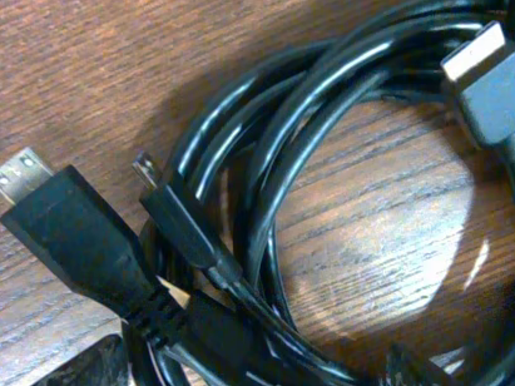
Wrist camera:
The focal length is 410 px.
in gripper frame, up/down to the grey plug at (489, 88)? (Unit: millimetres) Use a full sentence.
Seen from the wrist camera, the grey plug at (489, 88) sits off the gripper axis vertically, at 60 mm up.
in gripper frame, up/down to the thin plug at (157, 192)? (Unit: millimetres) Use a full sentence.
Seen from the wrist camera, the thin plug at (157, 192) sits off the gripper axis vertically, at 39 mm up.
in gripper frame, up/down to the wide black plug at (69, 234)? (Unit: millimetres) Use a full sentence.
Seen from the wrist camera, the wide black plug at (69, 234) sits off the gripper axis vertically, at 34 mm up.
I need to center on the wide black plug at (69, 234). Shift left or right? Use a full sentence.
From the hand's current position, the wide black plug at (69, 234) is to the left.
how far left-right is the grey plug at (489, 88) relative to the hand
(Unit: millimetres) Use a full sentence.
Lining my fingers up with the grey plug at (489, 88) takes a sideways move of 44 mm to the right.
My fingers vs the thin plug at (157, 192): how far apart, left to right? (Unit: millimetres) Use a full sentence.
The arm's lateral step to align the jaws with the thin plug at (157, 192) is 21 mm to the left.
